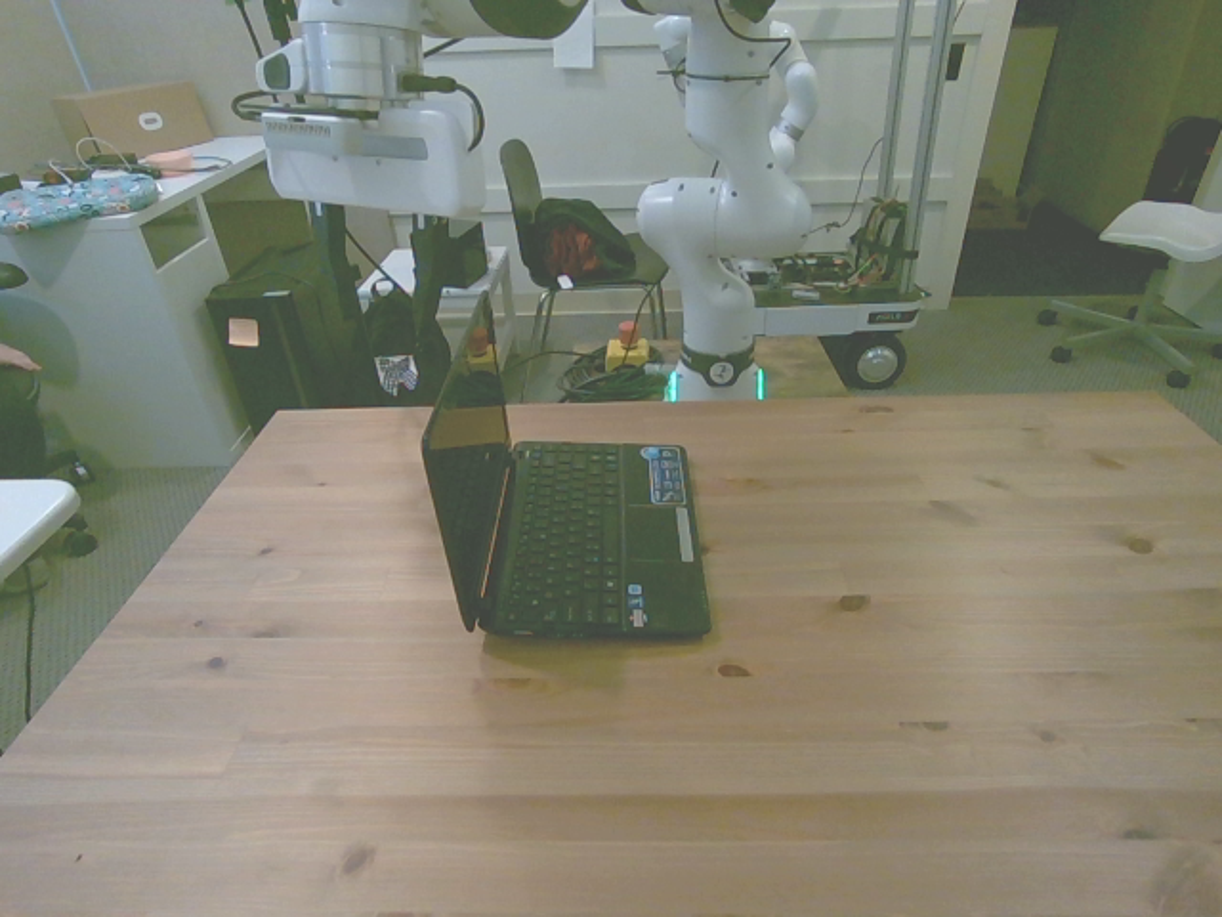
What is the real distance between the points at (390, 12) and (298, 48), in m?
0.074
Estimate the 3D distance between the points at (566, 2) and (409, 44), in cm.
11.8
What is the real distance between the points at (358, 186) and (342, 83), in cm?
7.6
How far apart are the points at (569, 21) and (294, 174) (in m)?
0.251
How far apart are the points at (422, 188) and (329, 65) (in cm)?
10.0
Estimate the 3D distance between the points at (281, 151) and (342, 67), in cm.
11.6
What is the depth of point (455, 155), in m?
0.532
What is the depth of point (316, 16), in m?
0.519
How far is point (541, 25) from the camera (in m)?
0.548
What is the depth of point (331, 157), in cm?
58.3
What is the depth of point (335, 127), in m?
0.574
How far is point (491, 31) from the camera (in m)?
0.574
